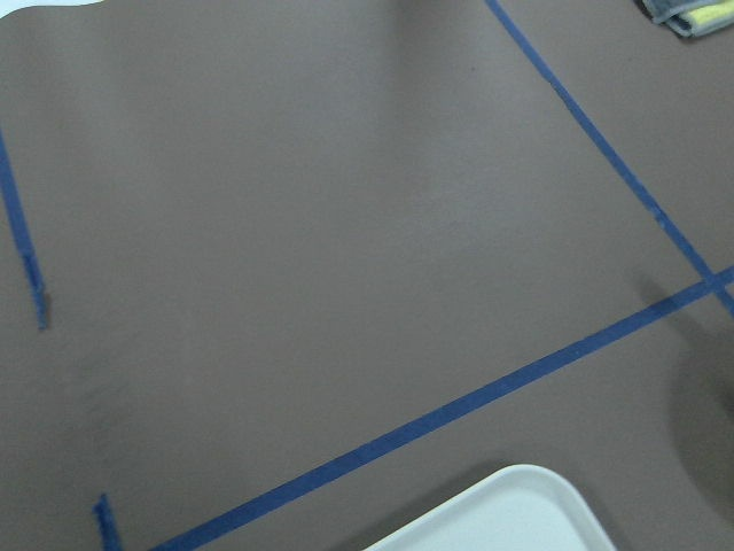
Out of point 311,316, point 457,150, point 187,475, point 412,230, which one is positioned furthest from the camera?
point 457,150

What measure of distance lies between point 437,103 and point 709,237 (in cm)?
21.7

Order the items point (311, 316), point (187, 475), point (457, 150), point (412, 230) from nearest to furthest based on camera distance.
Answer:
point (187, 475)
point (311, 316)
point (412, 230)
point (457, 150)

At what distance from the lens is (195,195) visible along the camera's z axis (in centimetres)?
36.7

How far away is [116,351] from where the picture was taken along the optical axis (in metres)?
0.322

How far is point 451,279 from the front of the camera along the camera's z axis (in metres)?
0.353

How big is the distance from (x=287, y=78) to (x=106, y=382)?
253mm

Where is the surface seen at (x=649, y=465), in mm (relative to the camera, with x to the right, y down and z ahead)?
(166, 110, 313)

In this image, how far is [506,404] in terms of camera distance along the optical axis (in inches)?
12.69

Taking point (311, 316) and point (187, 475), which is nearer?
point (187, 475)

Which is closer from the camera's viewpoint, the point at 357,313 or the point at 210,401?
the point at 210,401

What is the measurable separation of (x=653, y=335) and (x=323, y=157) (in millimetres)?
252

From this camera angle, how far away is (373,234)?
0.363 m

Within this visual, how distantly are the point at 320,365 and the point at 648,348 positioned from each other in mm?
209

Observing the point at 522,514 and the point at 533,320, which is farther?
the point at 533,320

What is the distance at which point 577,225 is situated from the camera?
1.227 ft

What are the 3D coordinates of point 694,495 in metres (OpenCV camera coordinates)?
(0.189, 0.126, 0.307)

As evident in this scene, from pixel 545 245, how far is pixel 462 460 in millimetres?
156

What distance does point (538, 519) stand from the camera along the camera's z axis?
11.70 inches

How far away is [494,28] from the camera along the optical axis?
1.455 feet

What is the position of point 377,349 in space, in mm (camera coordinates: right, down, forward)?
(6, 44, 332)

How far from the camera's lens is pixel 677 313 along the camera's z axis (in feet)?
1.154

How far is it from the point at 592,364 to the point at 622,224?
0.354ft
